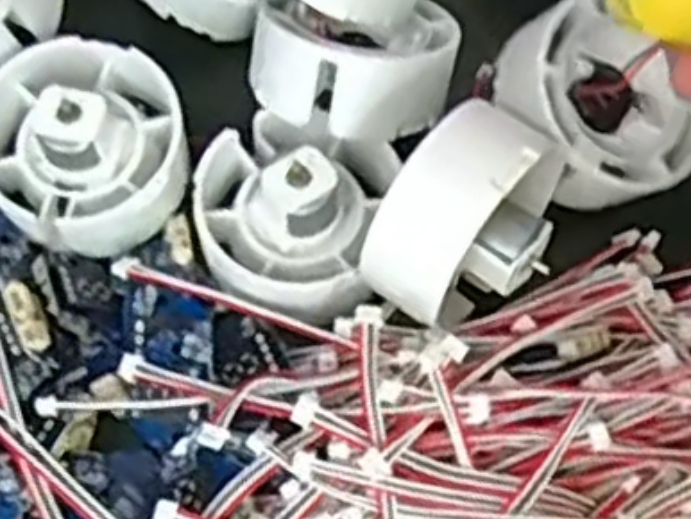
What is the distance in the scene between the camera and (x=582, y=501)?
0.846 ft

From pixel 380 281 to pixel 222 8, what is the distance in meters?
0.095

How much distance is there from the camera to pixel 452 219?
0.878 feet

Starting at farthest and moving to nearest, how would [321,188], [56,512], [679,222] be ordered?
[679,222] → [321,188] → [56,512]

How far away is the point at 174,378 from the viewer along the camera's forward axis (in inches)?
10.50

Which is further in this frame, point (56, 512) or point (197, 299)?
point (197, 299)

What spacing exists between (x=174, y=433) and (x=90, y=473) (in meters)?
0.022

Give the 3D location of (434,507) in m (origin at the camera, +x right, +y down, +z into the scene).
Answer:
(0.020, 0.055, 0.247)

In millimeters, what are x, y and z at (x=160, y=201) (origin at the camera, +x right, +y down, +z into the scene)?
(-47, -15, 288)

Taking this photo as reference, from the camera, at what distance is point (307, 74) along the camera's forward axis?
287 mm

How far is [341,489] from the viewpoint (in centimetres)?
25.0

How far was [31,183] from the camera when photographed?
0.293 meters

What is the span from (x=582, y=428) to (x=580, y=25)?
0.102 meters

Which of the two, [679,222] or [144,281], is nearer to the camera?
[144,281]

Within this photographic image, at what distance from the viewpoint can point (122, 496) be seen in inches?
10.53

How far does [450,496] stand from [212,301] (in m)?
0.079

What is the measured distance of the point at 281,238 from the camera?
0.289m

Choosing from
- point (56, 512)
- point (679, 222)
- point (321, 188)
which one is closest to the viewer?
point (56, 512)

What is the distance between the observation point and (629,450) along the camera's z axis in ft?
0.840

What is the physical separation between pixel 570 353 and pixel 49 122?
14.0cm

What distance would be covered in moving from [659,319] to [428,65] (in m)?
0.087

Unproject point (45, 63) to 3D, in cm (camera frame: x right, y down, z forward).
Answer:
(-8.0, -5.2, 30.2)
